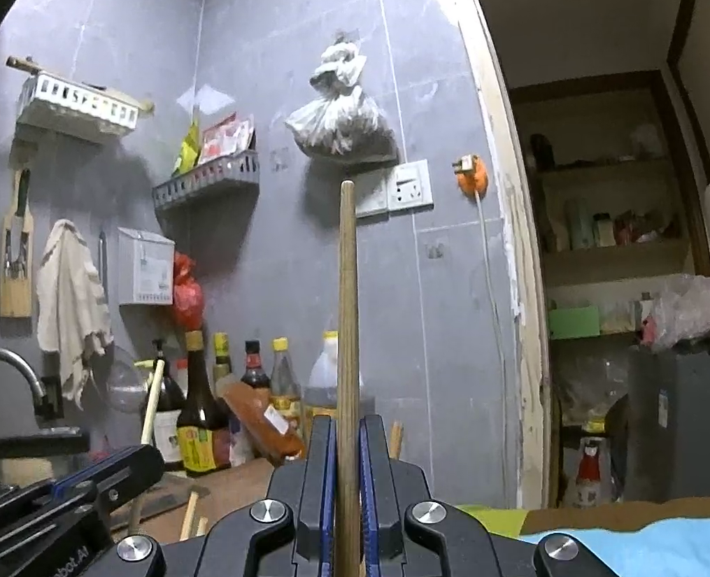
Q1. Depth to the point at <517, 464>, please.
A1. Measured from the camera, the point at <517, 464> is 65.4 cm away.

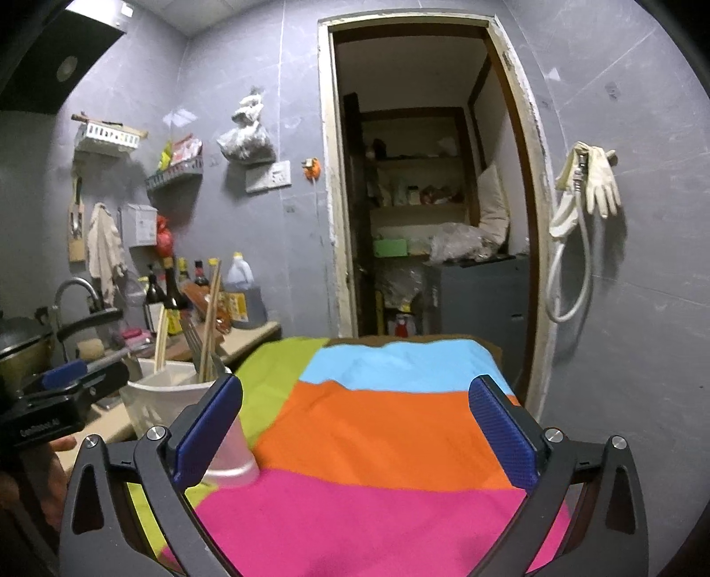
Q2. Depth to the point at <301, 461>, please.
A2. Measured from the camera, the point at <301, 461> is 27.1 cm away.

